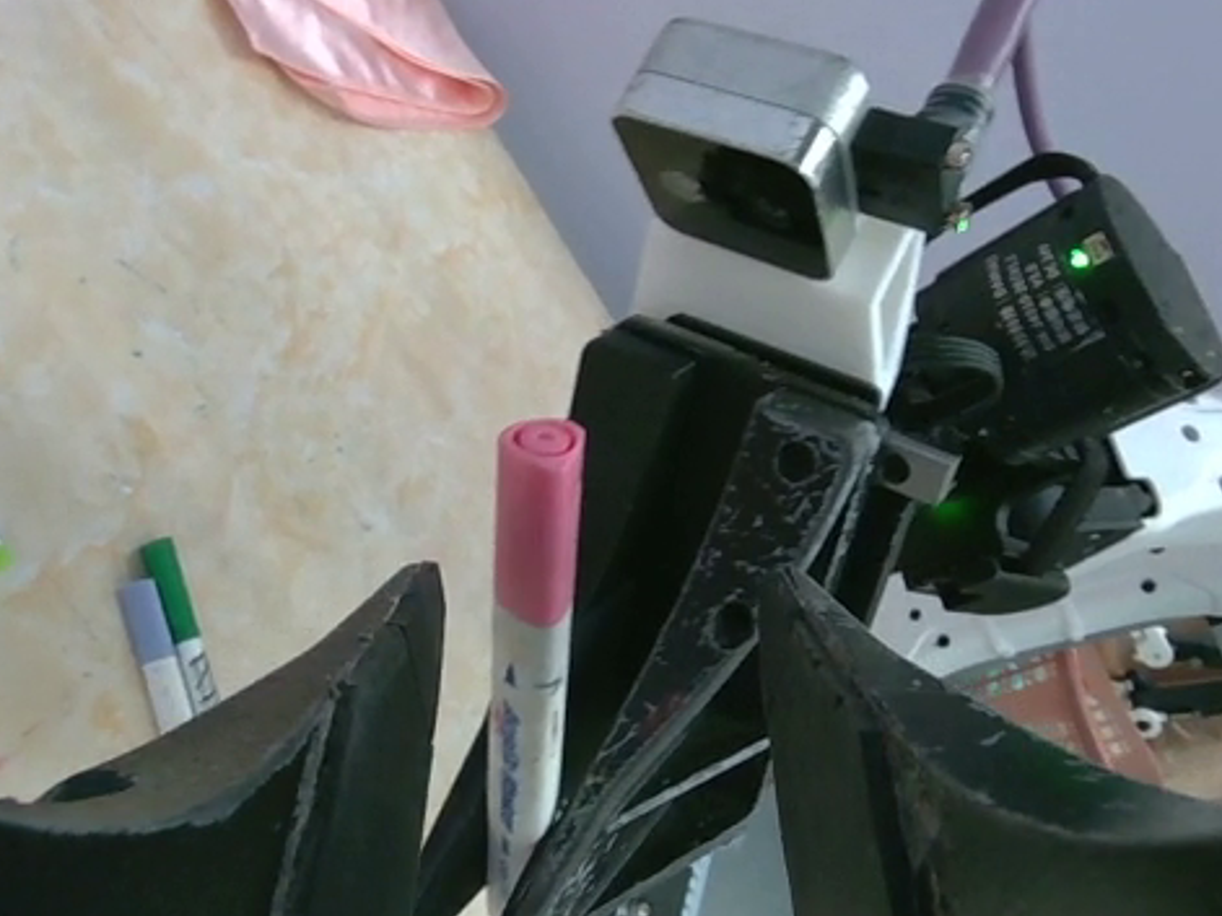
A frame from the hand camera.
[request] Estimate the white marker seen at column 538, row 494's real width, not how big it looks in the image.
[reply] 0.5 inches
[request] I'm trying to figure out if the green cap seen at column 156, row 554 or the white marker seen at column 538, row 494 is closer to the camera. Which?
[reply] the white marker
